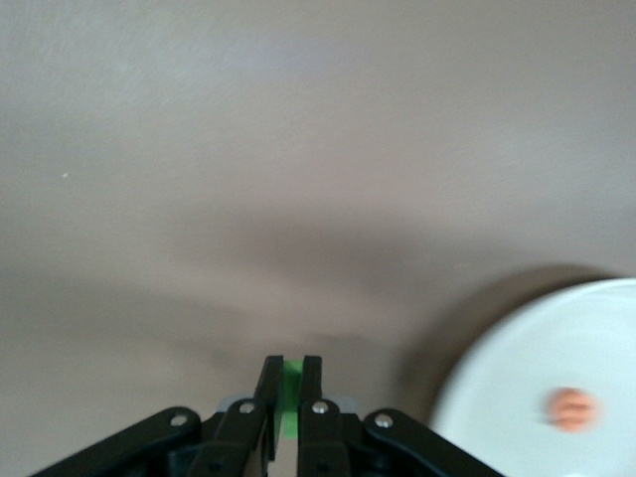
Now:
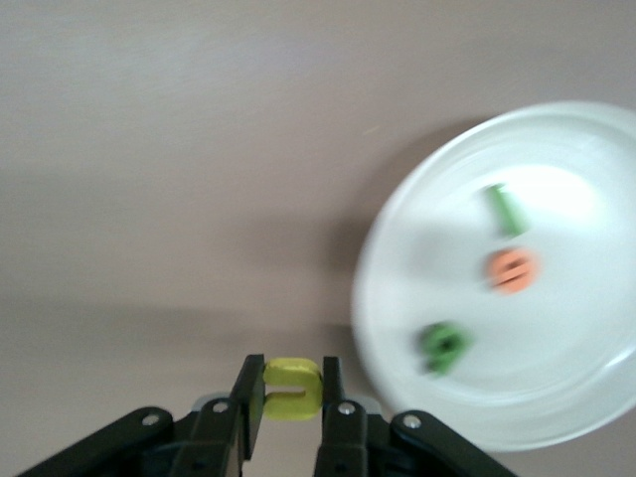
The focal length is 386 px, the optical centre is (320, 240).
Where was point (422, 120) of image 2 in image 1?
[518, 260]
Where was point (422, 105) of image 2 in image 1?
[520, 246]
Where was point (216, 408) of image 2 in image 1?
on the gripper
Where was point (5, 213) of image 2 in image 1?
[73, 302]
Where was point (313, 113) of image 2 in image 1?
[415, 241]
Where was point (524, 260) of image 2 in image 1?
[587, 405]
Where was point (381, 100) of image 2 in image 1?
[482, 237]
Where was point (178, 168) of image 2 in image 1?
[268, 278]
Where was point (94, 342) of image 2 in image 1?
hidden
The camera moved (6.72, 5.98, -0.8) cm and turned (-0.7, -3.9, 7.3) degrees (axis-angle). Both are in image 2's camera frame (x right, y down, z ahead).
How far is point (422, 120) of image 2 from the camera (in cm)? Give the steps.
In image 1: (518, 260)
Lens distortion: small
With the camera's turn undone = (518, 260) rotated by (0.7, 3.9, -7.3) degrees = (553, 228)
Disparity in x = 553 - 422 = 131 px
Pixels from centre = 553 - 320 = 233 px
Depth = (focal length · move right - pixels from centre · move ahead) / disparity = (386 · 6.72 - 233 · (-0.8)) / 131 = (2593.92 - (-186.4)) / 131 = 2780.32 / 131 = 21.2 cm
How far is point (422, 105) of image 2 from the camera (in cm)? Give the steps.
In image 1: (520, 246)
Lens distortion: small
With the camera's turn undone = (520, 246) rotated by (0.7, 3.9, -7.3) degrees = (553, 213)
Disparity in x = 553 - 422 = 131 px
Pixels from centre = 553 - 320 = 233 px
Depth = (focal length · move right - pixels from centre · move ahead) / disparity = (386 · 6.72 - 233 · (-0.8)) / 131 = (2593.92 - (-186.4)) / 131 = 2780.32 / 131 = 21.2 cm
